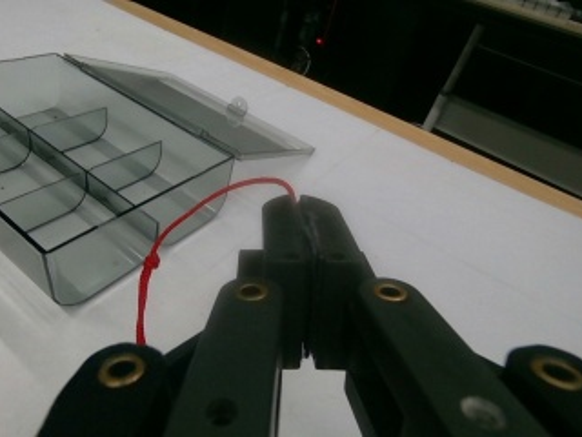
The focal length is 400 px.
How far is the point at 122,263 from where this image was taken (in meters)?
0.197

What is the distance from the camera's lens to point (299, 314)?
80 millimetres

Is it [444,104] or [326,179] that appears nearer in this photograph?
[326,179]

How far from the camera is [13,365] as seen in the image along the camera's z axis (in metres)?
0.158

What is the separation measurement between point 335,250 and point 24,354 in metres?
0.157

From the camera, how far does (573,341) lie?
255 millimetres

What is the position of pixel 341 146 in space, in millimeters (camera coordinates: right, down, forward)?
(47, -68, 377)

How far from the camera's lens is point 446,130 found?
163.6cm

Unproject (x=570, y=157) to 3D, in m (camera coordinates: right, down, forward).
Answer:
(0.996, -0.218, 1.475)

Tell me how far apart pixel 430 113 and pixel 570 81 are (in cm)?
45.0

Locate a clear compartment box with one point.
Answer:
[51, 172]

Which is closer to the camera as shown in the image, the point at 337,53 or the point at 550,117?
the point at 550,117

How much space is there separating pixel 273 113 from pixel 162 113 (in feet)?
0.527

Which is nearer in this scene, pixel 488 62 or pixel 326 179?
pixel 326 179

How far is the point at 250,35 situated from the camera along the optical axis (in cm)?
151.2

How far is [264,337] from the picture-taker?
0.061 meters

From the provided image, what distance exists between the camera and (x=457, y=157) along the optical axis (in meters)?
0.464

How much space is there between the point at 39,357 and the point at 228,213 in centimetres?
13.7
